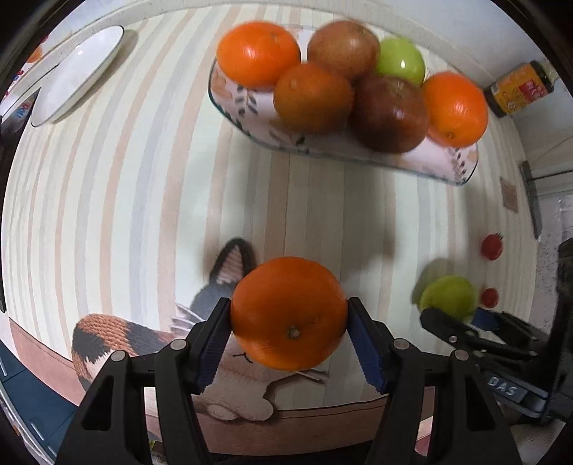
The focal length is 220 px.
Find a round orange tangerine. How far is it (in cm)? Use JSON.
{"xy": [288, 313], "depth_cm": 8.8}
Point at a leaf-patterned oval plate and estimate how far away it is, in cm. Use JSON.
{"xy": [462, 167], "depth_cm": 16.2}
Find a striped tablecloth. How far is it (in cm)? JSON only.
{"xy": [118, 200], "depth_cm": 14.0}
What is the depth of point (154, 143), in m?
0.14
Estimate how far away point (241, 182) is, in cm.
15.5
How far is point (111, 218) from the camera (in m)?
0.14
